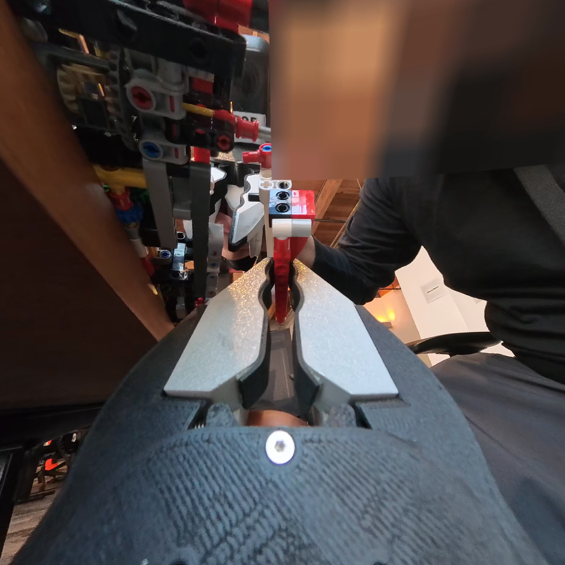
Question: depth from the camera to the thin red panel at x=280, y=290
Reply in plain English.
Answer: Somewhere near 13.1cm.

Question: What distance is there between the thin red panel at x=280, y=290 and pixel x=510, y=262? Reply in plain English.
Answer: Somewhere around 25.5cm.

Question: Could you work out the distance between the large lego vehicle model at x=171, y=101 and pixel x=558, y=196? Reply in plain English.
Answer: approx 28.3cm

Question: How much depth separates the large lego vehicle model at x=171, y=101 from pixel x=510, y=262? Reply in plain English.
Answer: Pixel x=510, y=262 sits 17.0cm further back.

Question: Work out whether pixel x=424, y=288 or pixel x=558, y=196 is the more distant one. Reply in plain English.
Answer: That's pixel x=424, y=288.

